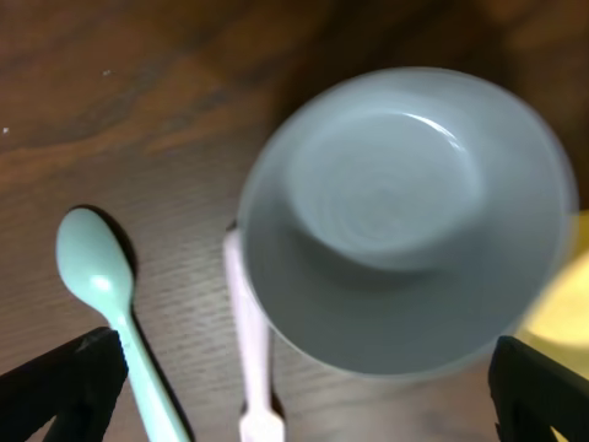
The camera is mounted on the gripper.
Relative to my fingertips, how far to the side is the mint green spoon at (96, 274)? Best guess: 0.097 m left.
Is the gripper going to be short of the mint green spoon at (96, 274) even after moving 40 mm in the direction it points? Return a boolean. true
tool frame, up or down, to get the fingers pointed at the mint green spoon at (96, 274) Go down.
